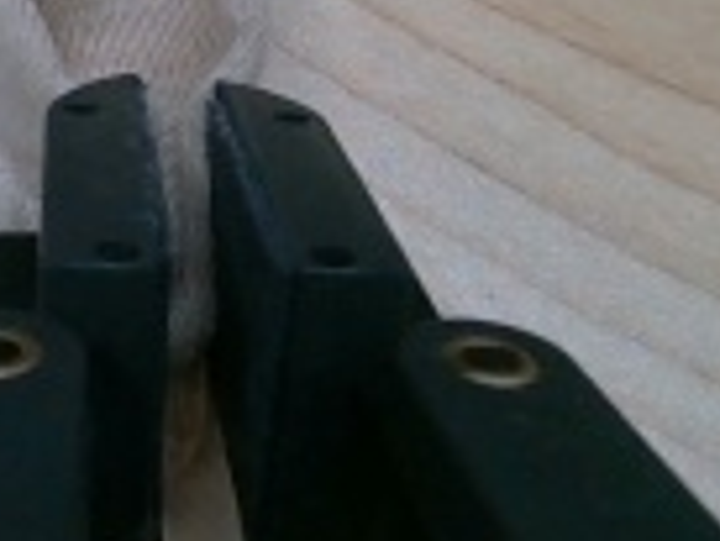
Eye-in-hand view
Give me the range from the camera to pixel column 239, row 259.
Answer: It's roughly 85 mm from the lens.
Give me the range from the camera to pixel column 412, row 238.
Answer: It's roughly 119 mm from the lens.
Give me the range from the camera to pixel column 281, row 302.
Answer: It's roughly 75 mm from the lens.
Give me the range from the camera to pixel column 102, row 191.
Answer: It's roughly 80 mm from the lens.
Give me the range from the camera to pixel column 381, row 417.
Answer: It's roughly 76 mm from the lens.
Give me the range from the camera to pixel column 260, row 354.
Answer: It's roughly 79 mm from the lens.
